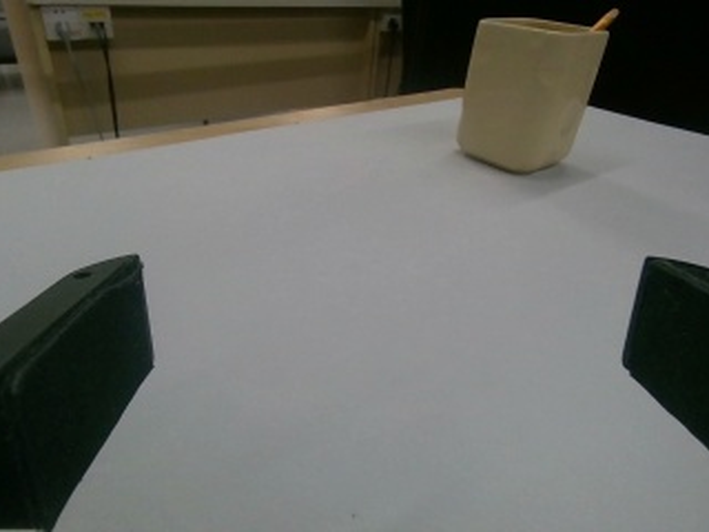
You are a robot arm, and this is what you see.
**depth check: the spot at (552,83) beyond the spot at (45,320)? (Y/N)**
Y

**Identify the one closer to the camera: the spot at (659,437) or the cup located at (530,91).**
The spot at (659,437) sits closer.

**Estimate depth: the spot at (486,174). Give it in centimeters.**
About 41.0 centimeters.

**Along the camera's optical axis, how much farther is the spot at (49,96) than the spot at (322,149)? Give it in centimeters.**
The spot at (49,96) is farther by 93.5 centimeters.

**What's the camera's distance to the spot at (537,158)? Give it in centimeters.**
Looks like 40.2 centimeters.

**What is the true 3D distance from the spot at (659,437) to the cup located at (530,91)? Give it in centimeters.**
Straight line: 27.5 centimeters.

